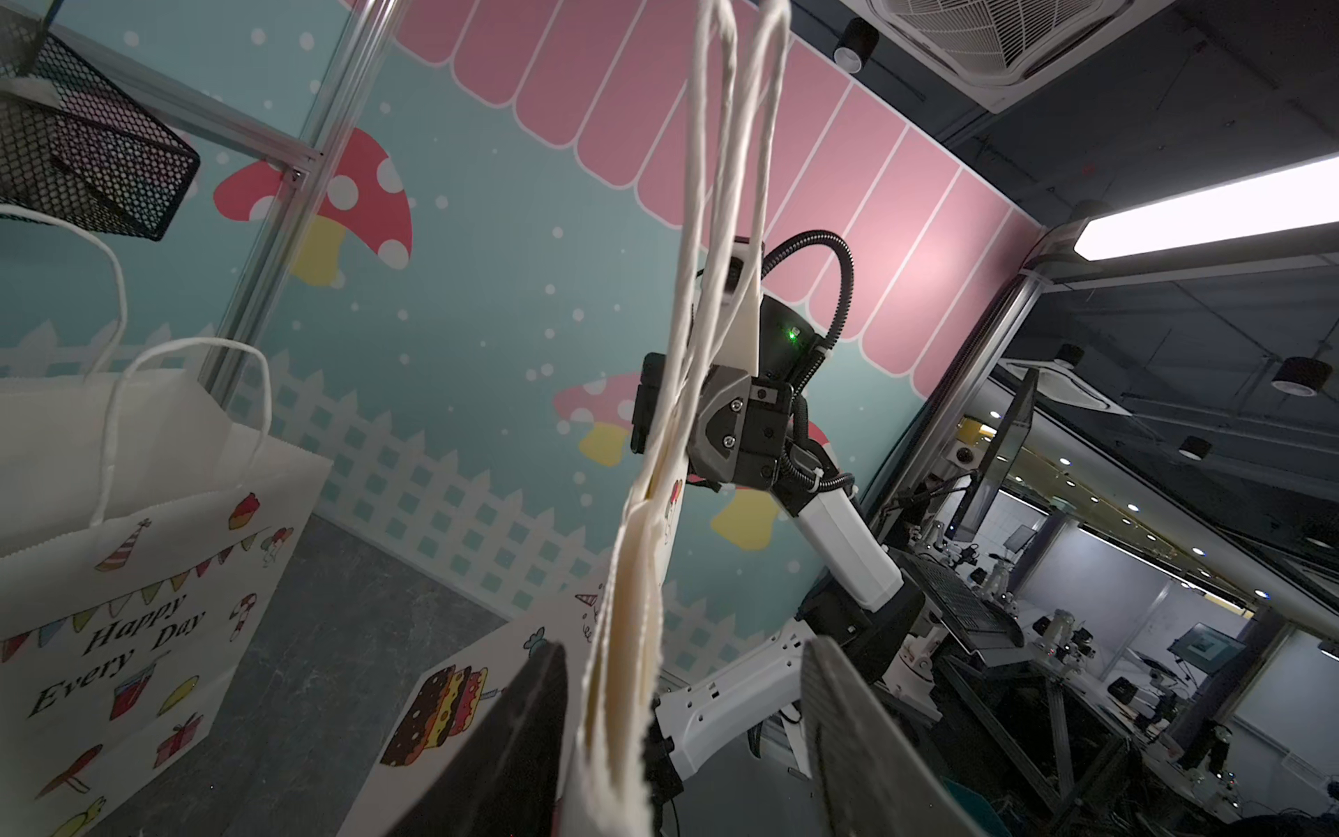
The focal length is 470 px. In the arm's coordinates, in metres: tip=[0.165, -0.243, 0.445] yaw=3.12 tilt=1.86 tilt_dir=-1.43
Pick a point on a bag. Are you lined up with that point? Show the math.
Bag: pixel (137, 591)
Spot straight below the gripper: below the picture
Offset right in the picture ≈ -0.245 m
Offset up in the picture ≈ 0.170 m
Picture right, in the arm's axes = (cos(yaw), sin(yaw)) = (cos(3.12), sin(3.12)) = (-1.000, 0.022)
Picture up, in the arm's axes = (-sin(yaw), cos(yaw)) = (-0.022, -1.000)
Move = offset right × picture right + offset up × picture up = -0.245 × (-1.000, 0.022) + 0.170 × (-0.022, -1.000) = (0.241, -0.175) m
Target = tip + move = (0.165, -0.243) + (0.241, -0.175) = (0.406, -0.418) m
Length of the move = √(0.241² + (-0.175)²) = 0.298 m
Lined up (within 0.02 m)? 0.298 ≥ 0.02, so no
